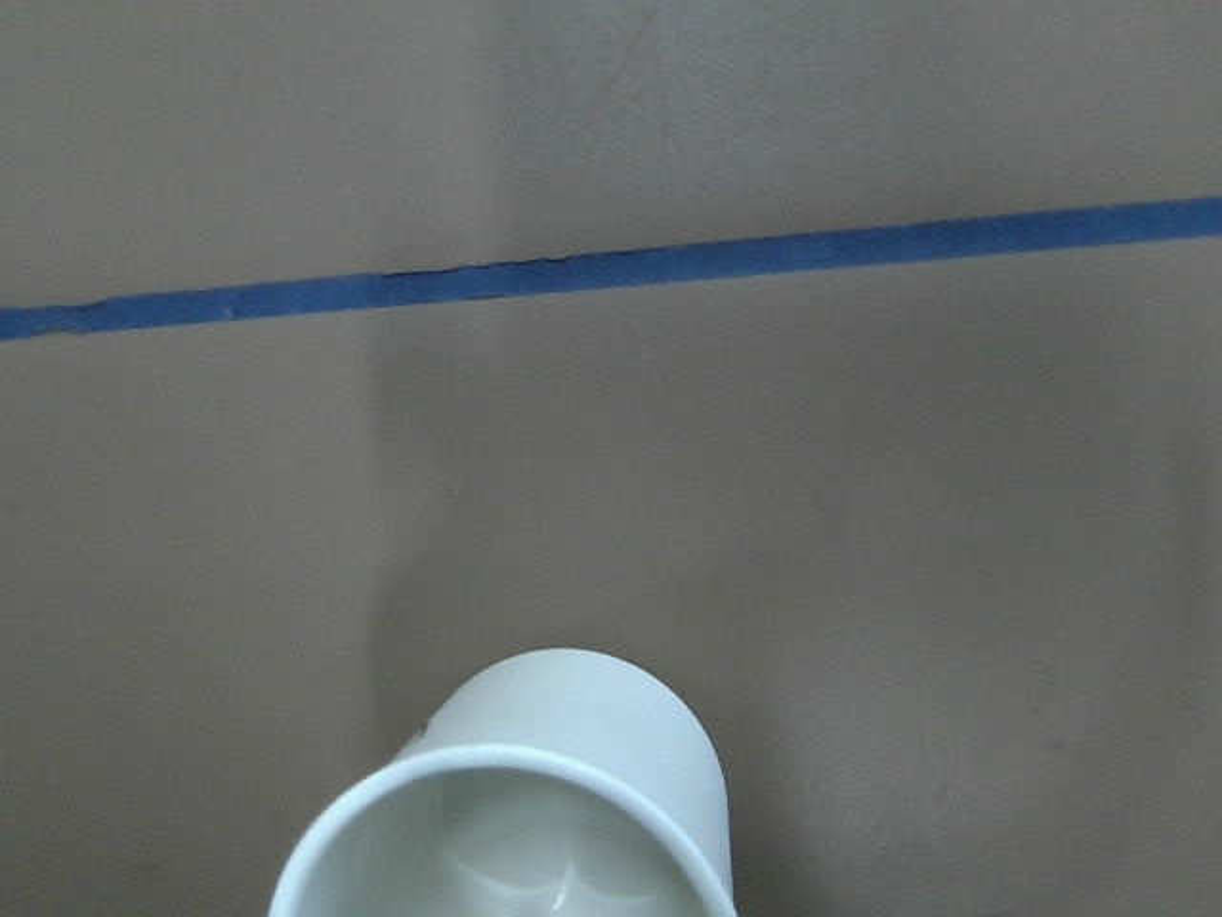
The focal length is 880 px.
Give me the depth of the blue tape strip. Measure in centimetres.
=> 22.9 cm
